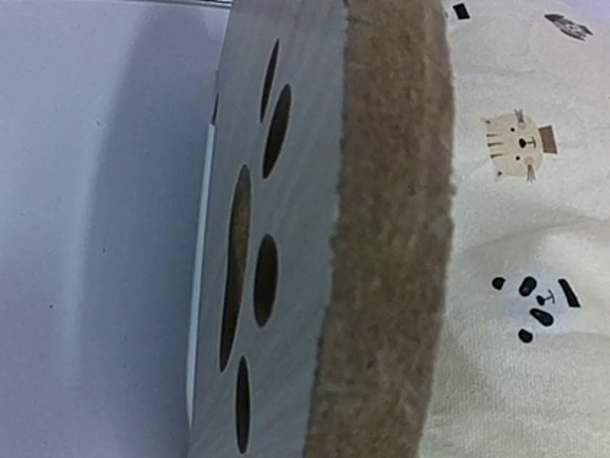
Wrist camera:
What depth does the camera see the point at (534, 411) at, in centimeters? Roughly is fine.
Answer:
14
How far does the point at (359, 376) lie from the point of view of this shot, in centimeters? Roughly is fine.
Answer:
4
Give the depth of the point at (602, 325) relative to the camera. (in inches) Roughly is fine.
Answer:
6
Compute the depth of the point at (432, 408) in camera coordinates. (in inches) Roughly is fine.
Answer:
6
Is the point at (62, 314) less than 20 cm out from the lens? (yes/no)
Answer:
no
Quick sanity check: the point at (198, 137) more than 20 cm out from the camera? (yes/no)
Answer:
yes
